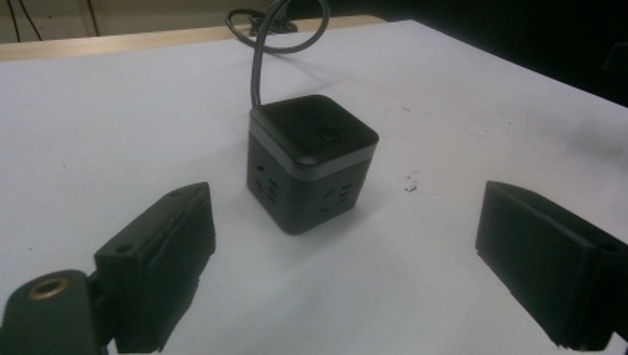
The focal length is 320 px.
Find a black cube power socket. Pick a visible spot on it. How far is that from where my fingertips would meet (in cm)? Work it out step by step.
Where the fingertips would meet: pixel (341, 199), depth ≈ 11.4 cm
Black cube power socket: pixel (313, 144), depth ≈ 16.9 cm
Ahead = object depth - fingertip depth = 16.9 - 11.4 = 5.5 cm
Right of the fingertips ≈ -1.0 cm
Down from the fingertips ≈ -2.5 cm
Straight-line distance = √(ahead² + right² + down²) = √(5.5² + (-1.0)² + (-2.5)²) = 6.1 cm
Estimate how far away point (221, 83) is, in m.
0.317
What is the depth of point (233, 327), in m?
0.150
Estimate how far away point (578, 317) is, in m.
0.067
